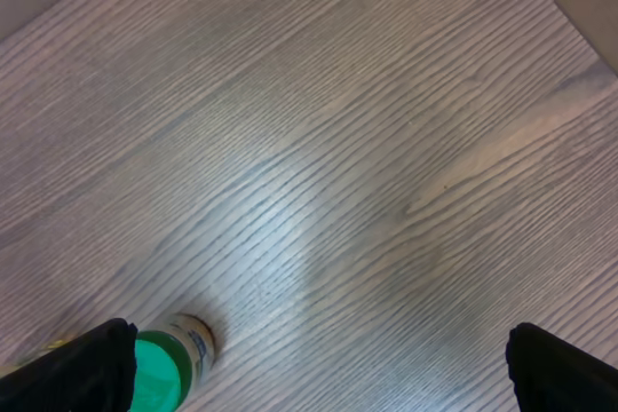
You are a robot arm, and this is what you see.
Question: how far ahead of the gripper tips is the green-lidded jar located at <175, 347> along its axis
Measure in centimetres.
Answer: 13.3

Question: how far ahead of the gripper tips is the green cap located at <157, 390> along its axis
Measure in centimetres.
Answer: 11.1

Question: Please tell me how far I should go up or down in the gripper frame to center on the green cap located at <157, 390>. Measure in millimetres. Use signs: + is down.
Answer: 159

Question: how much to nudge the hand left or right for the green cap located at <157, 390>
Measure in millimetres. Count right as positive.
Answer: -124

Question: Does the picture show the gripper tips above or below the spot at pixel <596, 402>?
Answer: above

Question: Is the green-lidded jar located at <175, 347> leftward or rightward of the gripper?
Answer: left

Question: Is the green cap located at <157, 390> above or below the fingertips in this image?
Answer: below

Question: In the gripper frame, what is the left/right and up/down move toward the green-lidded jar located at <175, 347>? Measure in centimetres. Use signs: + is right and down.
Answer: (-11.6, 13.9)

